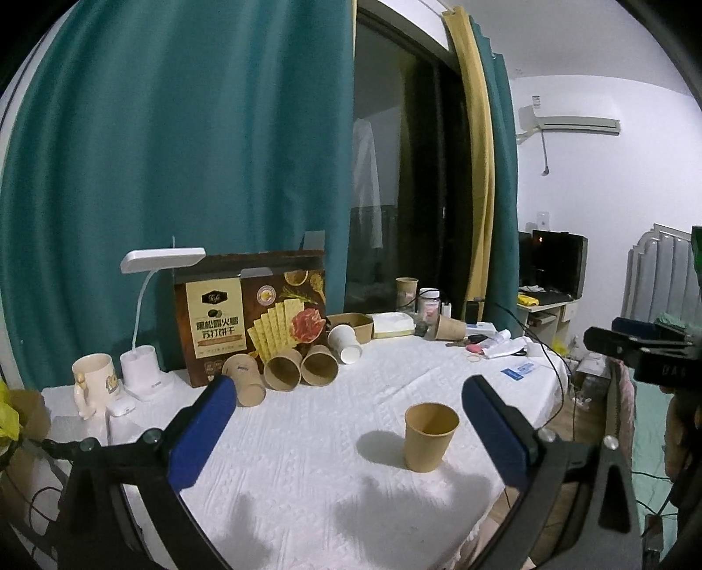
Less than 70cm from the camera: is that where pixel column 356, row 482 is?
yes

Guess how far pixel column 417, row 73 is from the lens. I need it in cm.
approx. 118.3cm

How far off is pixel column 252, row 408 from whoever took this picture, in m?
approx. 0.436m

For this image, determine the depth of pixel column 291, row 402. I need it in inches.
approx. 18.4in

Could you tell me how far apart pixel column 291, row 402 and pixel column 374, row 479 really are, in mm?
approx. 225mm

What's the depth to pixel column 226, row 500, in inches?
approx. 9.2in

